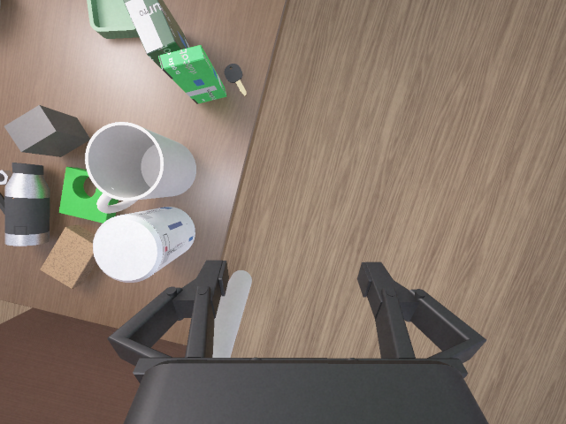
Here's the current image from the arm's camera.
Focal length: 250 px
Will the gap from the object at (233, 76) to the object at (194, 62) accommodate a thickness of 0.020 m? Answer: No
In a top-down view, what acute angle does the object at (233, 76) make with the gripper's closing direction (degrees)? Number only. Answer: 61
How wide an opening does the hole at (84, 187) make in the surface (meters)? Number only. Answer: 0.033
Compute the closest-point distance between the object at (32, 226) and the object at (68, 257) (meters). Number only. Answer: 0.014
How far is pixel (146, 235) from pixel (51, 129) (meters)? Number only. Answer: 0.189
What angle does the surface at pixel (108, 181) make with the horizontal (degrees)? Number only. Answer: 90
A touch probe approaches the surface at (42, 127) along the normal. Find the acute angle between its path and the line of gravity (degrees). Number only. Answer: 0
